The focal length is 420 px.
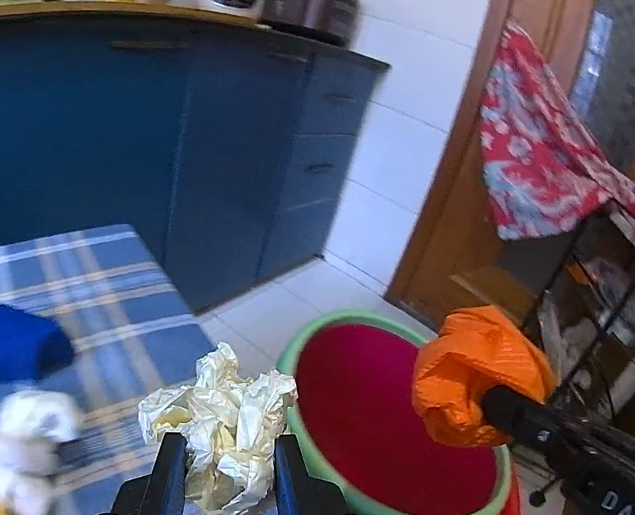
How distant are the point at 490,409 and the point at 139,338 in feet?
0.816

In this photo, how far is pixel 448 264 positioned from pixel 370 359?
100.2cm

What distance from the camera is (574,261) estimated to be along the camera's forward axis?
1031mm

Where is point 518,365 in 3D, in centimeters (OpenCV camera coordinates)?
(9.4, 4.4, 17.2)

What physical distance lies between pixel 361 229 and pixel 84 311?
1.284m

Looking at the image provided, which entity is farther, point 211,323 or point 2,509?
point 211,323

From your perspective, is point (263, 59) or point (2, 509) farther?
point (263, 59)

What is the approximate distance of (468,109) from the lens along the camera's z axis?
1177mm

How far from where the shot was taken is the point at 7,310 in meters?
0.232

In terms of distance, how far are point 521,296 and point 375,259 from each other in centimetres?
54.7

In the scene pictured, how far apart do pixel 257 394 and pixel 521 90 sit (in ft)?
4.073

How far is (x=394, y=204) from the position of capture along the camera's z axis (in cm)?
143.3

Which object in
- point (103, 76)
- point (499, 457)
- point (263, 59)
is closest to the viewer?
point (499, 457)

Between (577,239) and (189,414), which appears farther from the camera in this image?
(577,239)

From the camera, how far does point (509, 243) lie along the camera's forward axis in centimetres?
123.5

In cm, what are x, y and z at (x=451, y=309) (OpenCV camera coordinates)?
(47.1, 16.5, 140.9)

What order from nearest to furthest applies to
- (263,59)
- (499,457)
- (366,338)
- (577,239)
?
(499,457) < (366,338) < (263,59) < (577,239)

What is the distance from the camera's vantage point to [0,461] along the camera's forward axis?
0.145 meters

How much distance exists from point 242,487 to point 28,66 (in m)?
0.619

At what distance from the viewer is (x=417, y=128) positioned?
4.294 ft

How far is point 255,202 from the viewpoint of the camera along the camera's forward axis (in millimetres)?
1098

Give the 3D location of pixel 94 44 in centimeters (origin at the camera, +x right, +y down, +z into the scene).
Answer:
(-31.6, -35.1, 52.2)

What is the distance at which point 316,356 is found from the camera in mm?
411
